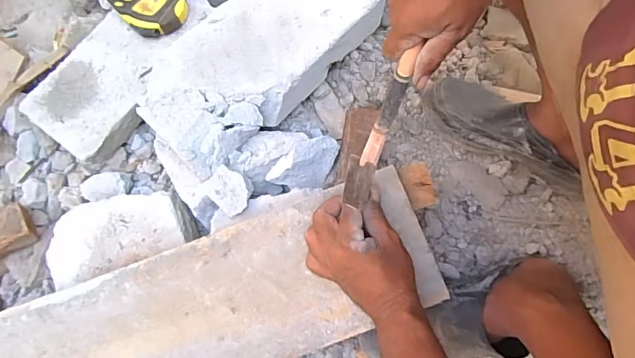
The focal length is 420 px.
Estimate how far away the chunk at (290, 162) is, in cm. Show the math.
Edge pixels: (229, 164), (336, 159)
Physical size ≈ 16.1 cm
Size in pixels = sqrt((336 - 229)^2 + (164 - 159)^2) = 107 px
Distance from the camera = focal length * physical size / size in pixels = 420 * 16.1 / 107 = 63.2 cm
